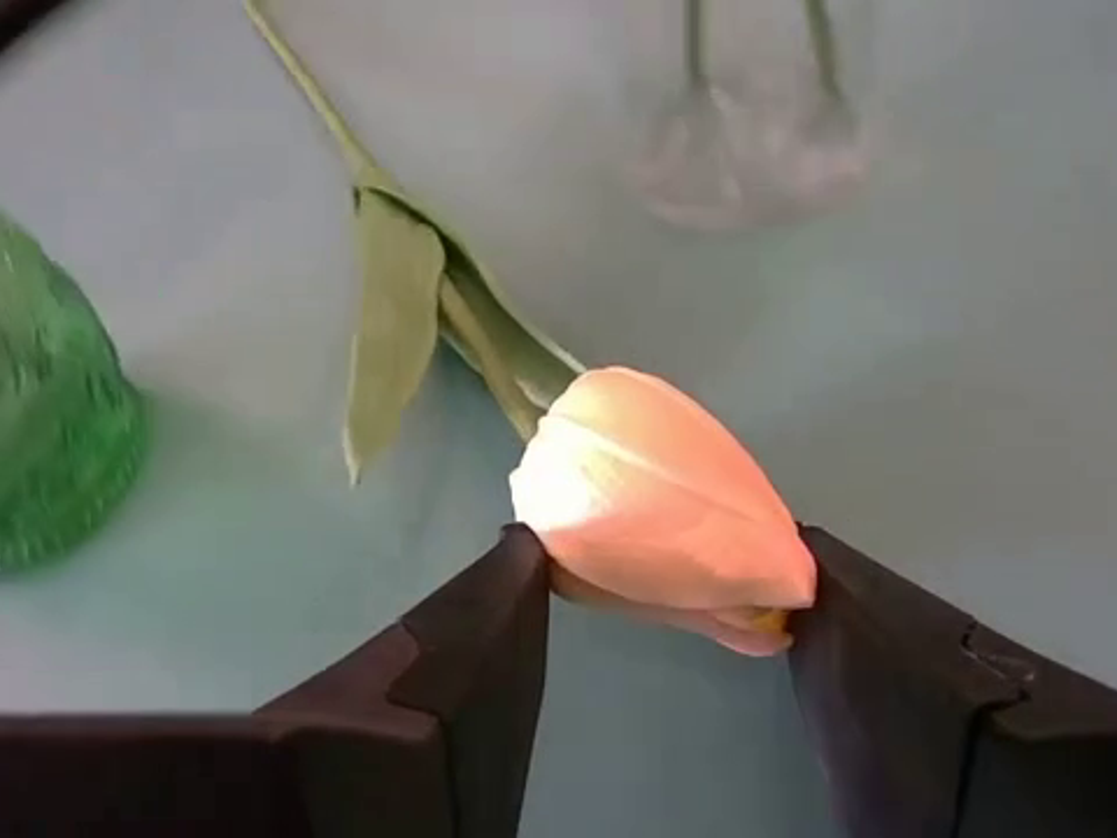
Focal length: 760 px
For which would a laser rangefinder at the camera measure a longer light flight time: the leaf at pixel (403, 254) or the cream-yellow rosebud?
the leaf
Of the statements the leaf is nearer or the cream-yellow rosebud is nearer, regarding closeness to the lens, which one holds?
the cream-yellow rosebud is nearer
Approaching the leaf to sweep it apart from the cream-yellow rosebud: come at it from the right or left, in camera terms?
right
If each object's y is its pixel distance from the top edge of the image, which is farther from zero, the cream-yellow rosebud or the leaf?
the cream-yellow rosebud
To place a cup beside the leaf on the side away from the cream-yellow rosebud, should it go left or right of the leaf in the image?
left
